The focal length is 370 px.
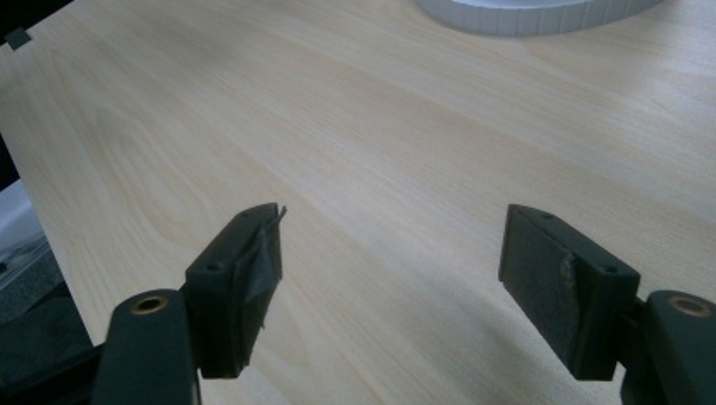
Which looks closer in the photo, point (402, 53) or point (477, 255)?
point (477, 255)

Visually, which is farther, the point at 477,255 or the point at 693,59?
the point at 693,59

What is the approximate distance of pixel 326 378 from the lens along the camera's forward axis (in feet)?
0.427

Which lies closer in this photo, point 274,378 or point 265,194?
point 274,378

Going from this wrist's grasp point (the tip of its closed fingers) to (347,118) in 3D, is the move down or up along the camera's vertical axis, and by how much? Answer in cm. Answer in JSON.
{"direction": "up", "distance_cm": 5.2}

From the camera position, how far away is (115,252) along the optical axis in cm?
18.7

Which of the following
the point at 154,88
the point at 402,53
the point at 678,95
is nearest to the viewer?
the point at 678,95

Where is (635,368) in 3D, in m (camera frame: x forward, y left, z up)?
(0.063, -0.048, -0.029)

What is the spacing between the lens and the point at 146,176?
213mm

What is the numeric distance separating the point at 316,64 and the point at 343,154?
80 mm

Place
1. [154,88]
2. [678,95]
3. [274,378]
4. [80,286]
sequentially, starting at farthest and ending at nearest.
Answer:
[154,88]
[80,286]
[678,95]
[274,378]

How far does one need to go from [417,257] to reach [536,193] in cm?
5.5

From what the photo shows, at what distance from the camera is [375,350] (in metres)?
0.132

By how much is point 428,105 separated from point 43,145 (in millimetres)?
267

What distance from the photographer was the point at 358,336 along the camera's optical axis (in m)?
0.136

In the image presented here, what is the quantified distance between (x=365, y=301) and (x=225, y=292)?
84 millimetres

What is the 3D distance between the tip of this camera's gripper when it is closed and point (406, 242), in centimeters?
4.2

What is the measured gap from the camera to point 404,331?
0.133m

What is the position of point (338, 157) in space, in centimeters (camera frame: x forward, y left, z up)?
(18.5, 0.9, 2.2)

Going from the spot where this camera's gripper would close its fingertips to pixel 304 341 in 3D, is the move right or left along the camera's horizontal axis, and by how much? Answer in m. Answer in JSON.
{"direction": "left", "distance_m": 0.029}

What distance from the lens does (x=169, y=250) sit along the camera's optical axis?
17.9 cm

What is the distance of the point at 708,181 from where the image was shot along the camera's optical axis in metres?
0.135

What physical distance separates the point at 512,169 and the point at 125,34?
344mm

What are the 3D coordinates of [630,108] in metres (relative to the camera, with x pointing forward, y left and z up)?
(0.160, -0.120, 0.041)

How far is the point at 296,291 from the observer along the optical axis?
15.1cm

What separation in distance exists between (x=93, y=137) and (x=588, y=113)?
295 mm

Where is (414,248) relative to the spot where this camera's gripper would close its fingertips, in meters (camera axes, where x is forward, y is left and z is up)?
(0.037, -0.014, -0.012)
